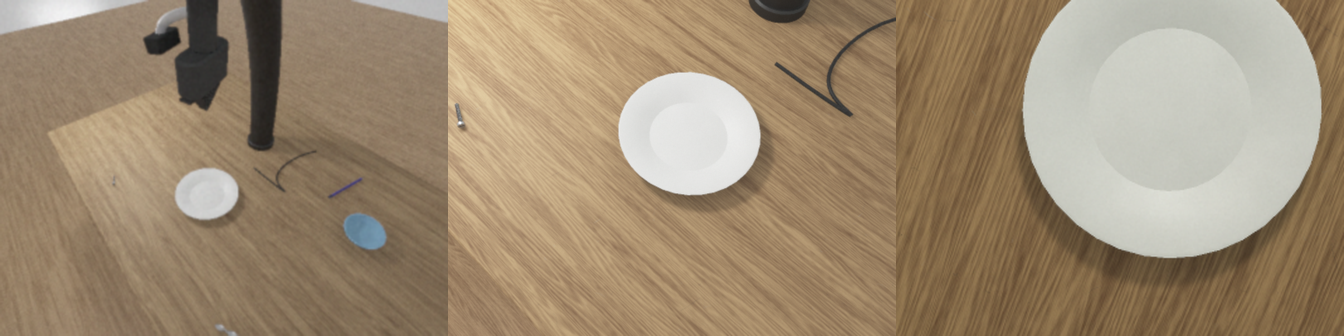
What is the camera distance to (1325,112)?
0.414 m

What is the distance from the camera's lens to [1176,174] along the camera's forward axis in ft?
1.358

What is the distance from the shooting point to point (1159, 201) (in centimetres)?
41.3

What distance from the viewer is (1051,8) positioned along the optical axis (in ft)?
1.324

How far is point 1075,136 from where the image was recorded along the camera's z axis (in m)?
0.405

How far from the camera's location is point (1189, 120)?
409 millimetres

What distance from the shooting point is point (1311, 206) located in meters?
0.422

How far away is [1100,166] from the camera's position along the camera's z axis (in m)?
0.410

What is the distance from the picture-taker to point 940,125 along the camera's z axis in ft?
1.352
